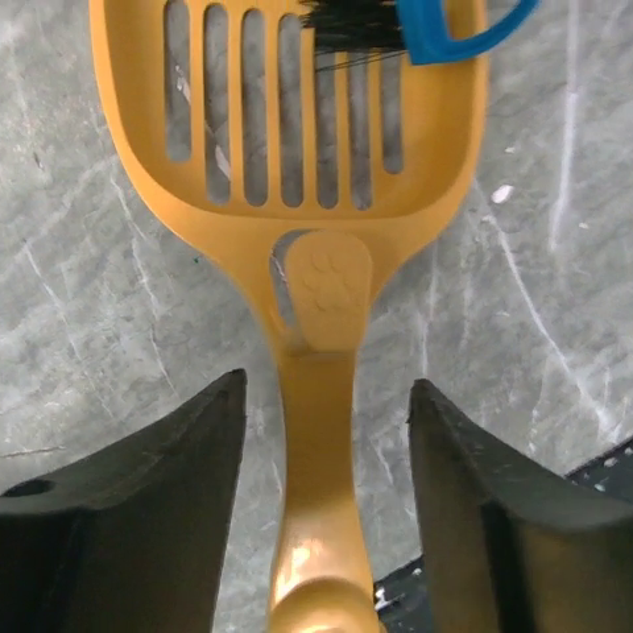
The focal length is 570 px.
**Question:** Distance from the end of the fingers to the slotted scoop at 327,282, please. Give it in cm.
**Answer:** 3.4cm.

